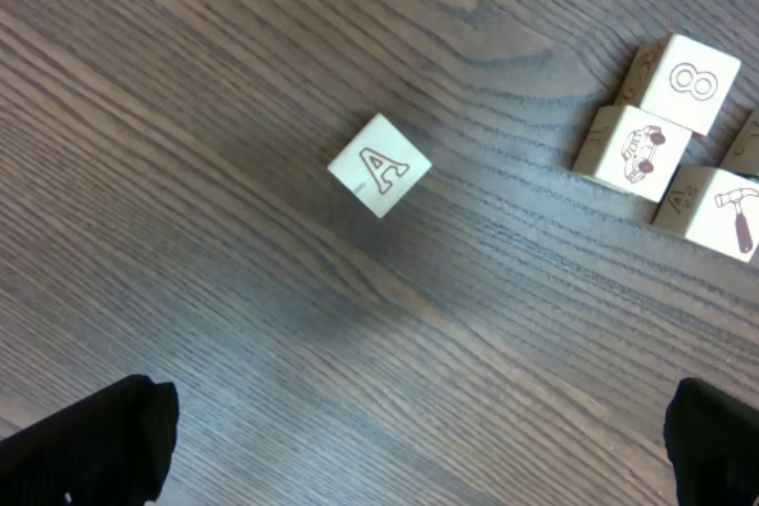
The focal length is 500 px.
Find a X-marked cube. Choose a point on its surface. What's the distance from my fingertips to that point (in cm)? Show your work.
Where the fingertips would meet: pixel (397, 407), depth ≈ 9.5 cm
X-marked cube: pixel (631, 155), depth ≈ 19.4 cm
Ahead = object depth − fingertip depth = 19.4 − 9.5 = 9.9 cm
Right of the fingertips ≈ 9.1 cm
Down from the fingertips ≈ -6.4 cm
Straight-line distance = √(ahead² + right² + down²) = √(9.9² + 9.1² + (-6.4)²) = 14.9 cm
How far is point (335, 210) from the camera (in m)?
0.229
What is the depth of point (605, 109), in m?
0.209
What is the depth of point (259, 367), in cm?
24.3
